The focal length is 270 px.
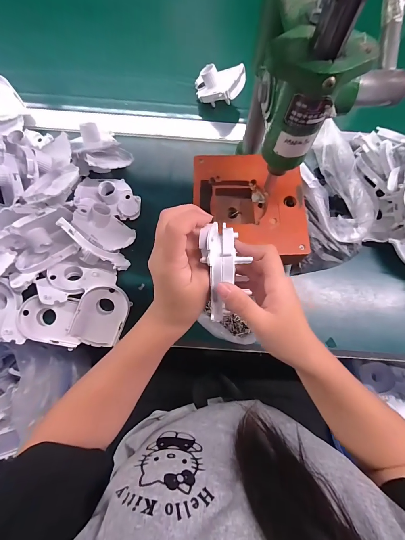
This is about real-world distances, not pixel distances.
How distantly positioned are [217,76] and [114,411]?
52.0 centimetres

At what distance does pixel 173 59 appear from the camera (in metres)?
1.019

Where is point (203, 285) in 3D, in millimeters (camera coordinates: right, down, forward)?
(1, 14, 249)

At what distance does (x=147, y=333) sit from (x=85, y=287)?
14.2 centimetres

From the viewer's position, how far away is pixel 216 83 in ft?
1.525

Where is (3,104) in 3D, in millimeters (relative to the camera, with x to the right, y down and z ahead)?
(-327, -271, 461)

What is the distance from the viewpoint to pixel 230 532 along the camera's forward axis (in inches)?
8.06

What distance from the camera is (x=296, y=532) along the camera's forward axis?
185 mm

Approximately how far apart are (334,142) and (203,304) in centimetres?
35.7

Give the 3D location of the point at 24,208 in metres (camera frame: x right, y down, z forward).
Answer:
(-0.225, -0.078, 0.355)

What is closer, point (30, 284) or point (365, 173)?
point (30, 284)

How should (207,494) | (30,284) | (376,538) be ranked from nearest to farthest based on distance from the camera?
(376,538), (207,494), (30,284)

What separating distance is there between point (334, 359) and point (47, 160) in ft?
1.548

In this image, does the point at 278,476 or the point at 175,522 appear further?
the point at 278,476

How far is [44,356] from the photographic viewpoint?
1.518ft

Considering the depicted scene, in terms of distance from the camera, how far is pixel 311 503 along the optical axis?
0.197 metres

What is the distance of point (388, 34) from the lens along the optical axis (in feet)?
0.718

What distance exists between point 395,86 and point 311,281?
254 millimetres

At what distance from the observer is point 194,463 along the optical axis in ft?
0.837

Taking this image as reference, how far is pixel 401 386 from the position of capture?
58.7 cm

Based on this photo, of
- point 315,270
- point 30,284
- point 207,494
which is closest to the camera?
point 207,494

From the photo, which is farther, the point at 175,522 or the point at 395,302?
the point at 395,302

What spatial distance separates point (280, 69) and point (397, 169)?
314mm
